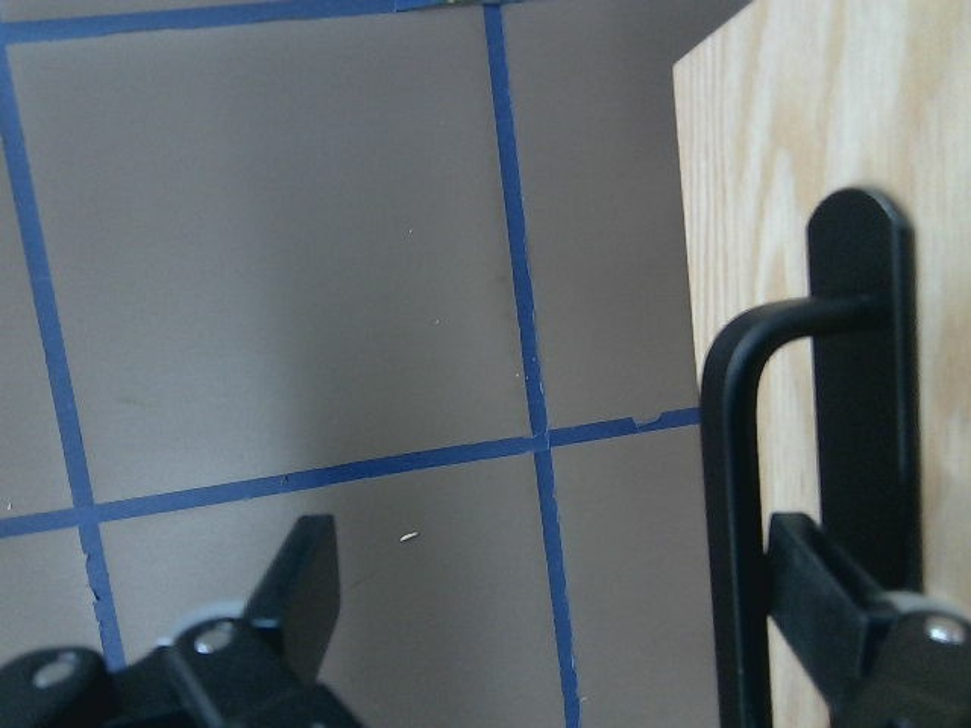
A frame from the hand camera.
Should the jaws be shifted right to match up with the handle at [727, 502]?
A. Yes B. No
A
